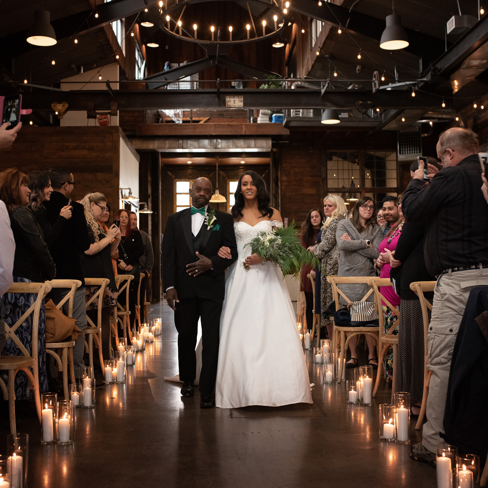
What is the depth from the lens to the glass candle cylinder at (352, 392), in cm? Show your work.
Opposite edges: (352, 380), (352, 404)
Physical span parallel to the image plane: about 18.7 cm
Apparent span = 404 - 380 = 24 px
Focal length: about 570 px
Depth = focal length * physical span / apparent span = 570 * 18.7 / 24 = 444.1 cm
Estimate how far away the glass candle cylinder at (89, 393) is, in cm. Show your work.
Opposite edges: (88, 377), (88, 408)
Physical span parallel to the image plane: about 23.1 cm
Apparent span = 408 - 377 = 31 px
Depth = focal length * physical span / apparent span = 570 * 23.1 / 31 = 424.7 cm
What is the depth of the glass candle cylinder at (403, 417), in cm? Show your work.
Opposite edges: (402, 391), (402, 442)
Physical span parallel to the image plane: about 30.6 cm
Apparent span = 442 - 391 = 51 px
Depth = focal length * physical span / apparent span = 570 * 30.6 / 51 = 342.0 cm
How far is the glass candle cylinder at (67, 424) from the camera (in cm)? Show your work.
Opposite edges: (66, 400), (66, 444)
Physical span parallel to the image plane: about 26.5 cm
Apparent span = 444 - 400 = 44 px
Depth = focal length * physical span / apparent span = 570 * 26.5 / 44 = 343.3 cm
